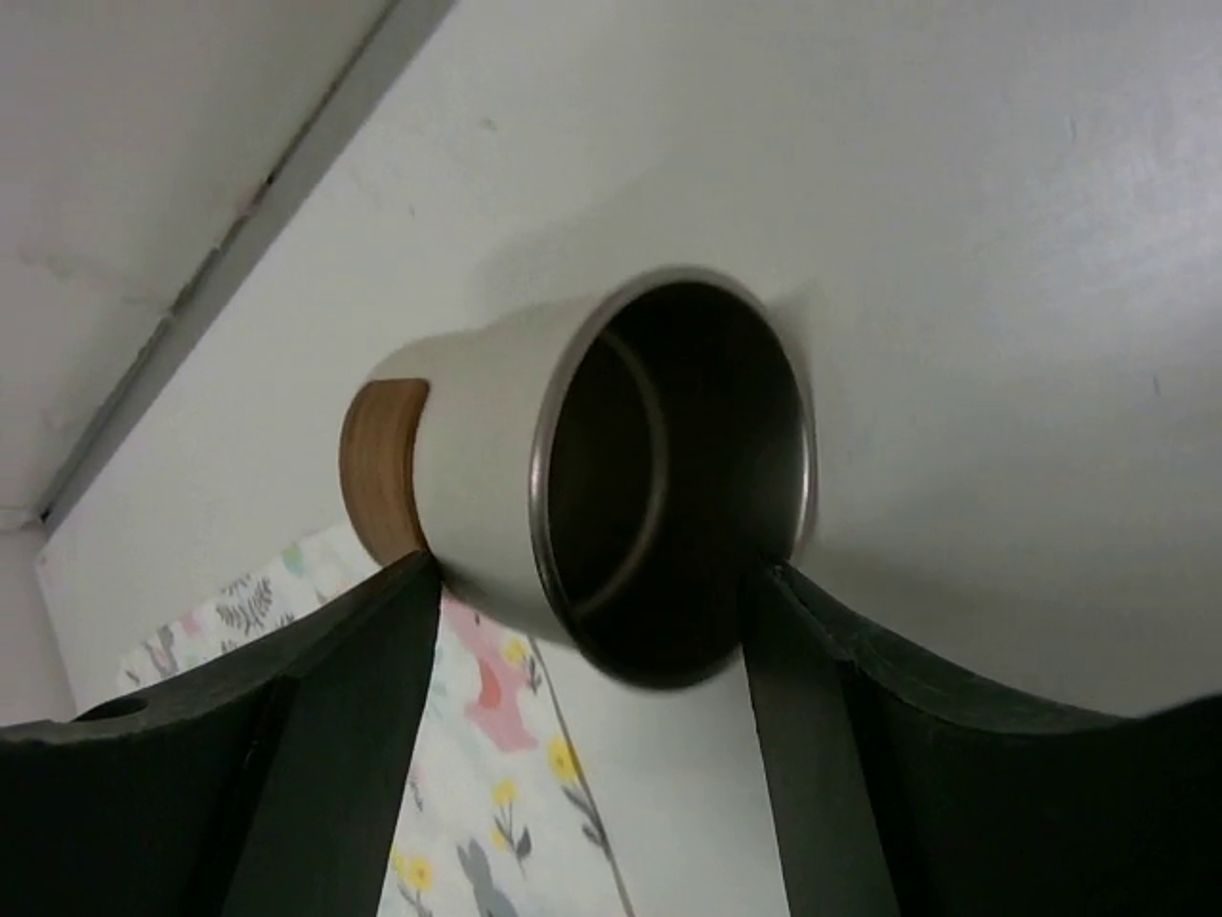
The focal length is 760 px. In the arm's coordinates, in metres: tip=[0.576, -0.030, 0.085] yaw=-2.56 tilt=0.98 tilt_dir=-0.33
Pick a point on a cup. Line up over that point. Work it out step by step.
Cup: at (478, 459)
Spot straight below the gripper: (588, 561)
Gap right in the image ≈ -0.003 m
Gap up in the image ≈ 0.022 m
Image right, in the arm's axes = (cos(yaw), sin(yaw)) = (cos(-2.56), sin(-2.56)) = (-0.836, -0.549)
Image up, in the arm's axes = (-sin(yaw), cos(yaw)) = (0.549, -0.836)
Move = gap right · image right + gap up · image up = -0.003 · (-0.836, -0.549) + 0.022 · (0.549, -0.836) = (0.015, -0.017) m
Target = tip + move = (0.576, -0.030) + (0.015, -0.017) = (0.591, -0.047) m
Length of the move = √(0.015² + (-0.017)²) = 0.023 m
Lined up already (within 0.02 m)? 0.023 ≥ 0.02, so no
